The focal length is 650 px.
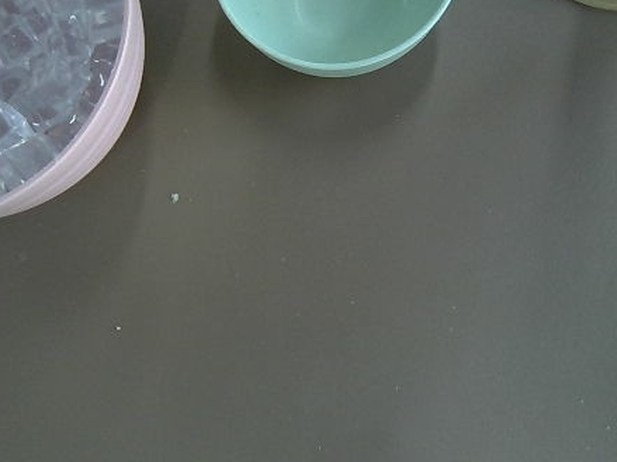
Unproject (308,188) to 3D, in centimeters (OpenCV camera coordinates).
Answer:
(0.0, -2.5, 38.1)

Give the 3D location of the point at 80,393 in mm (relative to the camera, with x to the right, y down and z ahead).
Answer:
(-130, 93, 378)

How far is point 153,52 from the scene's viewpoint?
1.321 feet

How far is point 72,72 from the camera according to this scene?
0.341m

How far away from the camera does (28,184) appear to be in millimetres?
294

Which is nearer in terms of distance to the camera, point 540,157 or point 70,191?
point 540,157

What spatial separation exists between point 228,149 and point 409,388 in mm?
173

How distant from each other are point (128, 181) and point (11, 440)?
0.530 feet

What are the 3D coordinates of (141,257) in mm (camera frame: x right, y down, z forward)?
(-98, 16, 386)

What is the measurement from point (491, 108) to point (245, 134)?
146mm

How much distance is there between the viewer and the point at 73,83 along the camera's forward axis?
33.9 centimetres

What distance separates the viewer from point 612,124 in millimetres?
368

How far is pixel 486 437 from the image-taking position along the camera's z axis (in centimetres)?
35.1

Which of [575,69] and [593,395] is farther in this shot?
[575,69]

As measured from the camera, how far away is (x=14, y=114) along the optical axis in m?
0.345

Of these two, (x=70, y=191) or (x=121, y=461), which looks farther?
(x=70, y=191)

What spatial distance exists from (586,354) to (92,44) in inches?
12.19

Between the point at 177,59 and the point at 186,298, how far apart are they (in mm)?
147

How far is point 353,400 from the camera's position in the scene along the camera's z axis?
362 millimetres

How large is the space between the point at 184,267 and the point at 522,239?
0.194m

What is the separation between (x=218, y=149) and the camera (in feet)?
1.279
